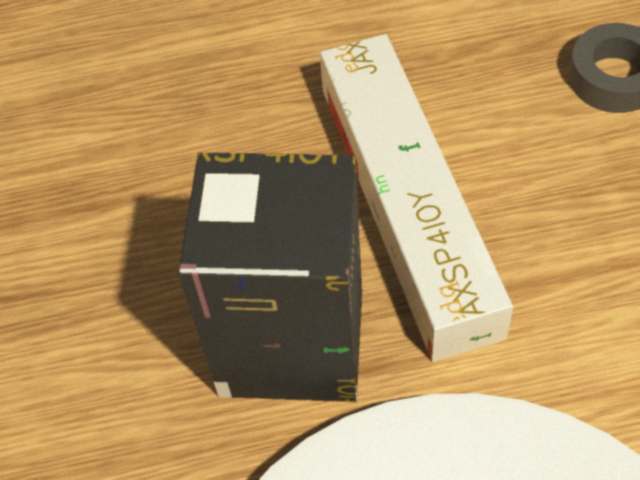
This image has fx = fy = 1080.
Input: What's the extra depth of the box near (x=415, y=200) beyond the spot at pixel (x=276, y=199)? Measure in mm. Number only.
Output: 105
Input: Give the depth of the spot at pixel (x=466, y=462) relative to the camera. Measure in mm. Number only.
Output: 529
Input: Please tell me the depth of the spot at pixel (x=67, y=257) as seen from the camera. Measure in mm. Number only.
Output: 620
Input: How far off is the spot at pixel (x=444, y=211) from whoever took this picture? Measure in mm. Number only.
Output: 576
